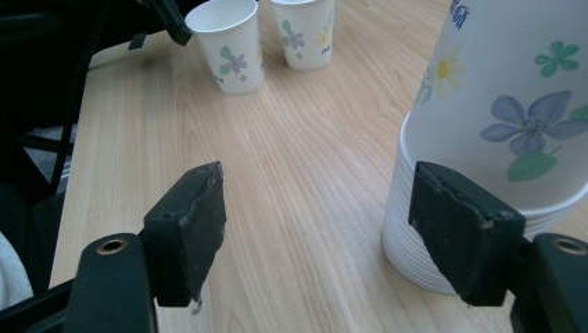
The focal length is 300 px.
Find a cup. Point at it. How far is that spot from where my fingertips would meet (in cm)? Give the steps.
Where the fingertips would meet: at (317, 184), depth ≈ 11.2 cm
Cup: at (219, 38), depth ≈ 28.0 cm
Ahead = object depth − fingertip depth = 28.0 − 11.2 = 16.8 cm
Right of the fingertips ≈ -7.7 cm
Down from the fingertips ≈ -12.6 cm
Total distance = √(ahead² + right² + down²) = √(16.8² + (-7.7)² + (-12.6)²) = 22.4 cm
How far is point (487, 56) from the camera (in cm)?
8.3
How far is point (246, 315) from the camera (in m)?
0.189
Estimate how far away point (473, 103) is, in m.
0.091
